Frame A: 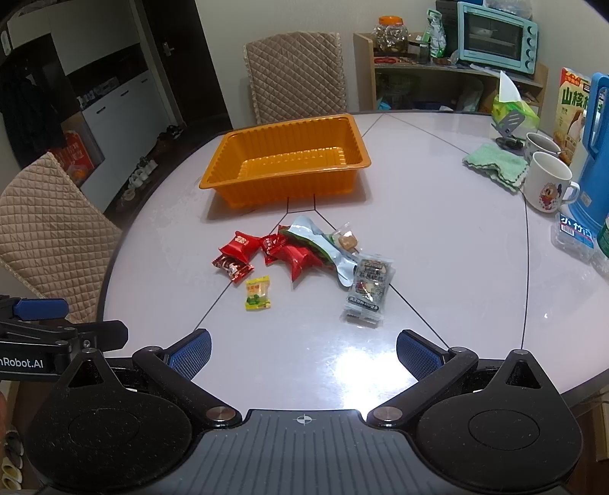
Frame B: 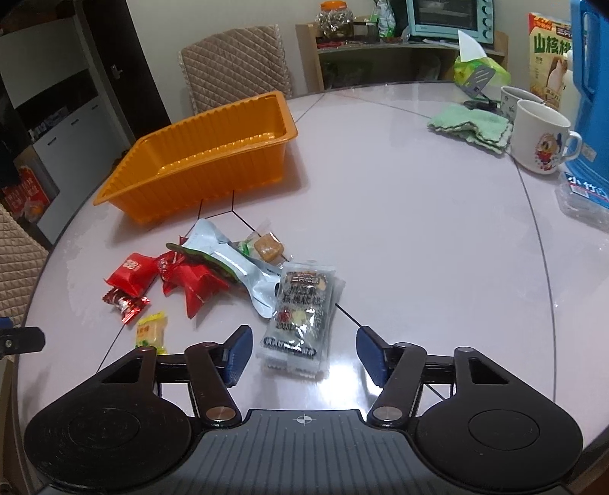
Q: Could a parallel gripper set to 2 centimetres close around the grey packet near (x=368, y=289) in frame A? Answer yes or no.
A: no
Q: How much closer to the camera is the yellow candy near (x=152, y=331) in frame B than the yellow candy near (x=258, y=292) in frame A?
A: 13.2 centimetres
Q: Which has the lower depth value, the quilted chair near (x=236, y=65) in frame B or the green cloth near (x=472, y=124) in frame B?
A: the green cloth
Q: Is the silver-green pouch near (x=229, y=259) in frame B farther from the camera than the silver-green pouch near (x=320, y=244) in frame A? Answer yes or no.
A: no
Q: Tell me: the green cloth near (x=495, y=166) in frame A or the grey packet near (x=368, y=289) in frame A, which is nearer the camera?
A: the grey packet
